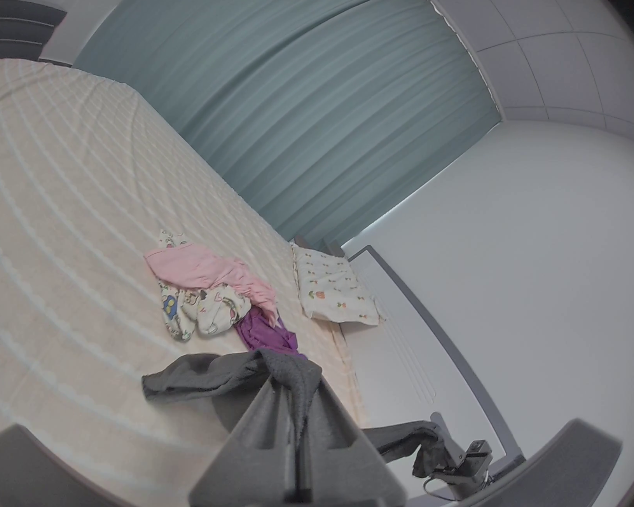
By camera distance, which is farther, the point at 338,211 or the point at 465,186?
the point at 338,211

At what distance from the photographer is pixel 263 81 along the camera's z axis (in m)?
1.198

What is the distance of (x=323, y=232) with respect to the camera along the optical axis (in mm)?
1824

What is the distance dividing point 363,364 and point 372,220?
51.44 inches

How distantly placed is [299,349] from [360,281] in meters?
0.737

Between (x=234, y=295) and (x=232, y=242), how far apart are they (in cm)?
39.6

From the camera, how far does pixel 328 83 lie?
1271 mm

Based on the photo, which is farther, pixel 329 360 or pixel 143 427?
pixel 329 360

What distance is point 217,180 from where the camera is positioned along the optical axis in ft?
3.487

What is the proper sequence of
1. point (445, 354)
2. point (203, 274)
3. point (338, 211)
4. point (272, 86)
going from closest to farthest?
point (203, 274) → point (445, 354) → point (272, 86) → point (338, 211)

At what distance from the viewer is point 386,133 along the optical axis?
148.7 centimetres

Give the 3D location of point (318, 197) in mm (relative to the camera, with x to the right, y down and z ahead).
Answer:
(13, -466, 1657)

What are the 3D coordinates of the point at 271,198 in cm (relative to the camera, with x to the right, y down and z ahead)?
(-36.5, -45.5, 159.7)

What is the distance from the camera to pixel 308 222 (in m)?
1.754

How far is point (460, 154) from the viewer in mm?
1622

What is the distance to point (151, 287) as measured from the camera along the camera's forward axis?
12.83 inches

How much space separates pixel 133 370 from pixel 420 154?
6.925 feet

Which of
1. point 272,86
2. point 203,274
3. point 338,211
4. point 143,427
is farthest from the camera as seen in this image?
point 338,211

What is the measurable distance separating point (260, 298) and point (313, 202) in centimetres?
127.7

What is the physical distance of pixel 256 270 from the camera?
76.5cm

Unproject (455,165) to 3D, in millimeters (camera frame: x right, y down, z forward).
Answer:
(1260, -803, 1572)

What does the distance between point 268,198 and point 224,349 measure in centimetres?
138.6

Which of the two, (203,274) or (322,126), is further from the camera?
(322,126)
